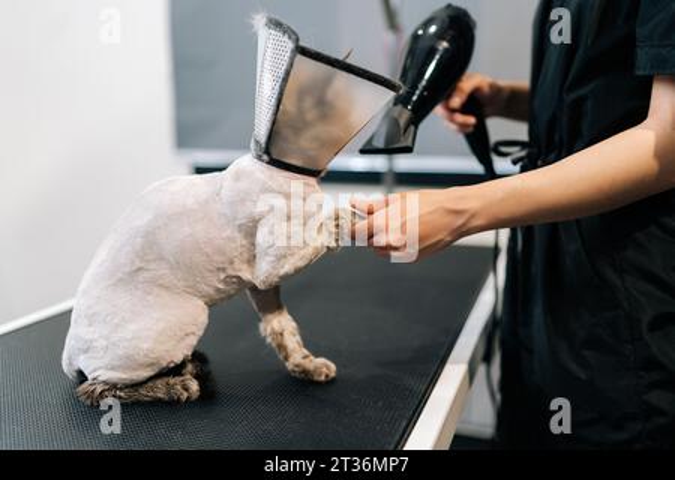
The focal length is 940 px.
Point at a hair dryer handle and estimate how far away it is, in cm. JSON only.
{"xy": [479, 135], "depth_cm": 133.5}
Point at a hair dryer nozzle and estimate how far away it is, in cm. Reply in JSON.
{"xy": [392, 134], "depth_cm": 109.8}
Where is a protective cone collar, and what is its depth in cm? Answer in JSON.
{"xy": [308, 101], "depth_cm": 90.9}
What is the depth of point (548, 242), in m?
1.096
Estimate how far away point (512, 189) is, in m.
0.908
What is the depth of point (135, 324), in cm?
94.6
